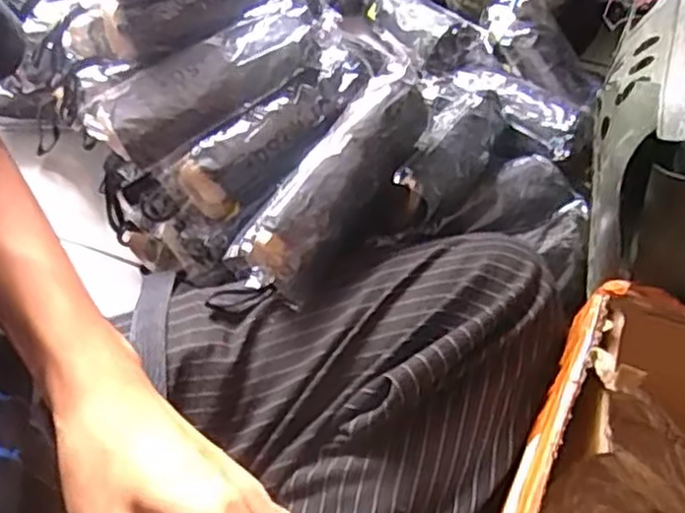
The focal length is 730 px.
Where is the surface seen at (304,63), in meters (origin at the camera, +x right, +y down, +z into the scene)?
(-0.030, -0.149, 0.552)

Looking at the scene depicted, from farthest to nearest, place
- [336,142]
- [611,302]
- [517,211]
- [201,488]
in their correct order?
[517,211] → [336,142] → [611,302] → [201,488]

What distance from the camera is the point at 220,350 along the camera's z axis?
0.484 meters

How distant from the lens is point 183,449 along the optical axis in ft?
0.989

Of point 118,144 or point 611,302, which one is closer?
point 611,302

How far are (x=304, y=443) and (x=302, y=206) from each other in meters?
0.151

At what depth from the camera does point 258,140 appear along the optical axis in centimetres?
53.6

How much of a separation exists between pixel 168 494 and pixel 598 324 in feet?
0.895

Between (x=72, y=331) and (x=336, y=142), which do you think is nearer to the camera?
(x=72, y=331)

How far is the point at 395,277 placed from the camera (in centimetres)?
50.4

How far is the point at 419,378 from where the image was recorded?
0.452 meters

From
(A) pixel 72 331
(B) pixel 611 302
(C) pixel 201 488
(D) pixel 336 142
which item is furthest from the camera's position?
(D) pixel 336 142

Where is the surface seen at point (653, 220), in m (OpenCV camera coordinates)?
(0.185, -0.023, 0.445)

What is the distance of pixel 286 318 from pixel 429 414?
113 mm

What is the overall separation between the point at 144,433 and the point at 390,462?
191 mm

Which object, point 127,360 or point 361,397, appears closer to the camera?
point 127,360

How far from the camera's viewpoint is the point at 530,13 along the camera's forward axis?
2.328 feet

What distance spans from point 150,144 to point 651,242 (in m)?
0.345

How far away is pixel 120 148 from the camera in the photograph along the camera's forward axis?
53.3 cm

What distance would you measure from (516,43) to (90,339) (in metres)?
0.520

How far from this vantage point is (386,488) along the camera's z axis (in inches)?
17.67

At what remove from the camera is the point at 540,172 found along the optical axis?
0.606 meters

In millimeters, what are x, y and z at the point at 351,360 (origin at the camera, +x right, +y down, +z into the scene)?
(5, 66, 482)
